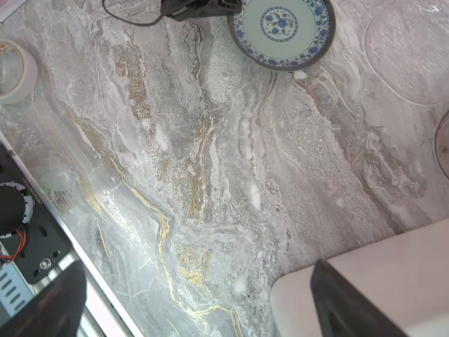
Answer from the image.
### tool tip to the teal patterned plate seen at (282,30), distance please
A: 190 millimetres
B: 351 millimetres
B: 351 millimetres

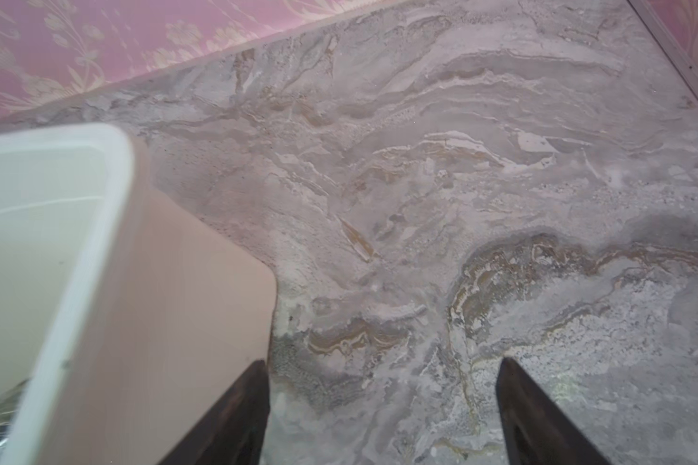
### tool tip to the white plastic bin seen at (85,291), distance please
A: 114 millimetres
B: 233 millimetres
A: 114 millimetres

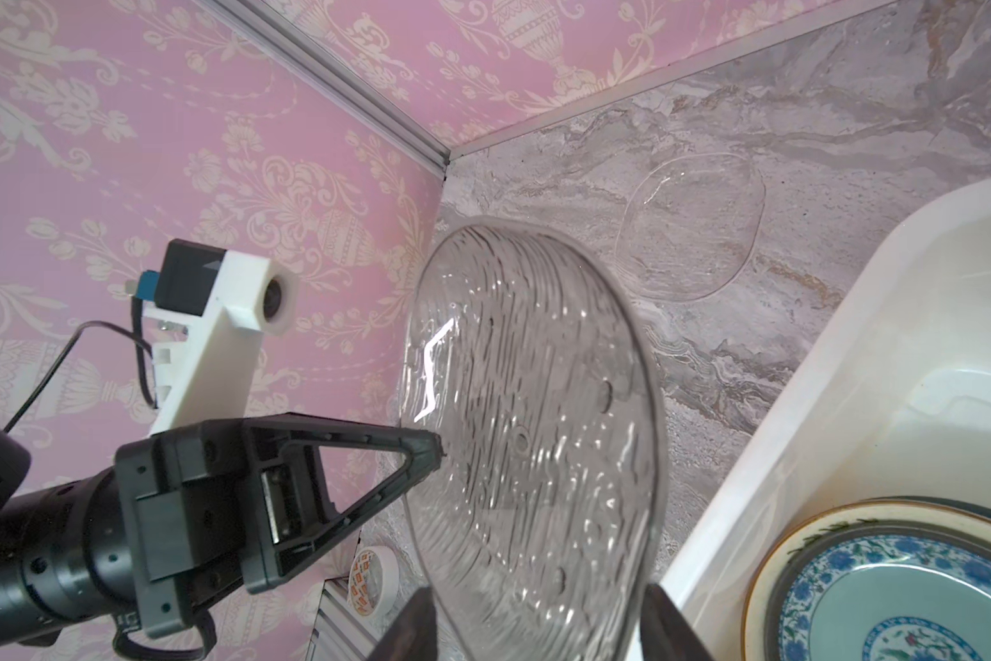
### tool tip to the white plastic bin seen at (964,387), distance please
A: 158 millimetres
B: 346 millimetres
B: 346 millimetres

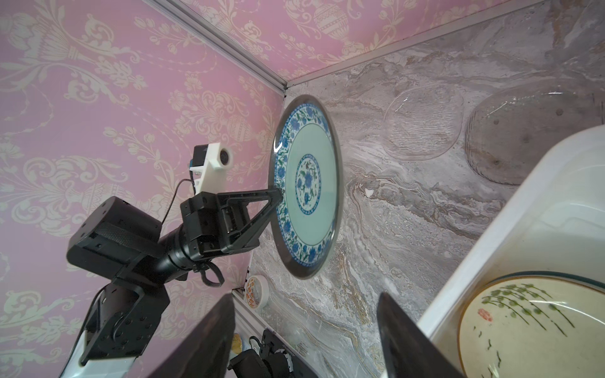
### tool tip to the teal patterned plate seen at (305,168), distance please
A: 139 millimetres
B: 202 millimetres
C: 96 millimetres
A: 139 millimetres

